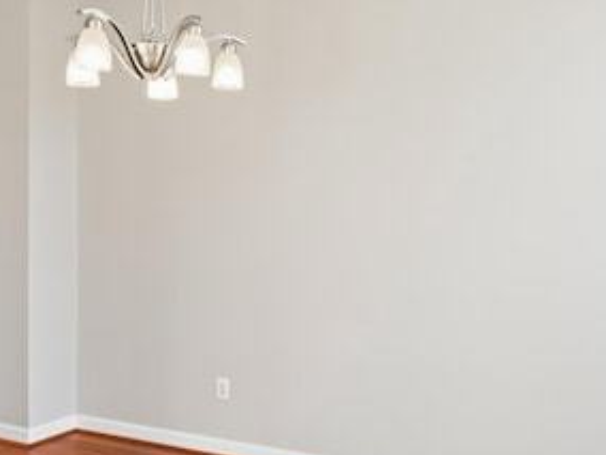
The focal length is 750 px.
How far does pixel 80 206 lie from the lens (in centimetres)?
457

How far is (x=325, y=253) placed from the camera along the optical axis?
3757mm

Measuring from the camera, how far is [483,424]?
3.37 m

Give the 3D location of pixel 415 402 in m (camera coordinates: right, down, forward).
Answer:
(0.53, 0.82, 3.53)

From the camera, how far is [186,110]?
164 inches

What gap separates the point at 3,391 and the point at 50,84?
182 centimetres

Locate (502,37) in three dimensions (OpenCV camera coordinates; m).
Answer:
(0.89, -0.85, 3.29)

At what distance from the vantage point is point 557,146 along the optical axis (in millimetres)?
3174

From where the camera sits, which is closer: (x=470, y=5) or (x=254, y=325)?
(x=470, y=5)

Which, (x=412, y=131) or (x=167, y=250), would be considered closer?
(x=412, y=131)

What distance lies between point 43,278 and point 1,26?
1497 mm

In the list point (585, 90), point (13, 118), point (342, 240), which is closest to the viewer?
point (585, 90)

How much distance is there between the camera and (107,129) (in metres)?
4.47

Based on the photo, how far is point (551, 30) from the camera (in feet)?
10.4

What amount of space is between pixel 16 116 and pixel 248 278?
1.69 metres

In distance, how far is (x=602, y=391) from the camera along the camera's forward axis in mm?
3115

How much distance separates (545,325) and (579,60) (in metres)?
1.14

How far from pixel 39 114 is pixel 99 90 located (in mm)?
368

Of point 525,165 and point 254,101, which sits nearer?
point 525,165

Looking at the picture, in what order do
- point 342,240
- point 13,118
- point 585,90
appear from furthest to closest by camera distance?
point 13,118 → point 342,240 → point 585,90

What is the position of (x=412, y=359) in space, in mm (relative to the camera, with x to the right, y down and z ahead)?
(522, 623, 3532)

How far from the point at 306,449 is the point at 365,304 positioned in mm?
831

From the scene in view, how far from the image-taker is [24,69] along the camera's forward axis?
170 inches
